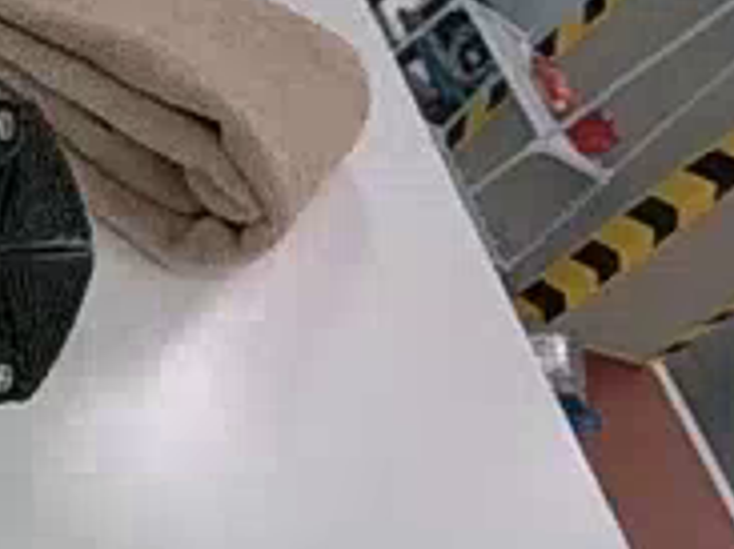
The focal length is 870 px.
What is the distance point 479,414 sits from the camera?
0.42 meters

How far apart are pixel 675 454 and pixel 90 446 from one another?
2.86m

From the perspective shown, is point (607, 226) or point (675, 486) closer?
point (607, 226)

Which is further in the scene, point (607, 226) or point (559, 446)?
point (607, 226)

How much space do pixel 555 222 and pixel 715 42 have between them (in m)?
0.61

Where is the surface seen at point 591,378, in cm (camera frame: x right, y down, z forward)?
(71.2, 32.8, 275.7)

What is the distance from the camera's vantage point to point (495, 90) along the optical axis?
103.37 inches

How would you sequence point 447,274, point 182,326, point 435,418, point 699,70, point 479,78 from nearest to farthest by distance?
1. point 182,326
2. point 435,418
3. point 447,274
4. point 699,70
5. point 479,78

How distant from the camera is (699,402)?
3268 mm

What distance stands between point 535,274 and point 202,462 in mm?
2167

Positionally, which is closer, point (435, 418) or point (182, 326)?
point (182, 326)

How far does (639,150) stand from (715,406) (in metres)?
1.57

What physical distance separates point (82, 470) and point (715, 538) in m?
2.78

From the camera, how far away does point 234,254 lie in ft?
1.18

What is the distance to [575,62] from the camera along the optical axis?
8.044ft

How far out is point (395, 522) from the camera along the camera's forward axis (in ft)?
1.11

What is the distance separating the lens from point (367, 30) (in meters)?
0.63

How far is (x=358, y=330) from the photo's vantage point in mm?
402

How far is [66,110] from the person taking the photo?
0.34 metres

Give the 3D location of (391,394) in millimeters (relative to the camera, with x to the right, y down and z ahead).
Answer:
(11, 53, 387)

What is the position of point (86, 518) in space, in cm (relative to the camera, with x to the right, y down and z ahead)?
(-8.1, 7.1, 25.6)

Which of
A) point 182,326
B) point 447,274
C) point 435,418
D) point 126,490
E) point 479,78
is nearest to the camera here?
point 126,490

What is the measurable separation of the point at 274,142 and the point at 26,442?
0.14 meters
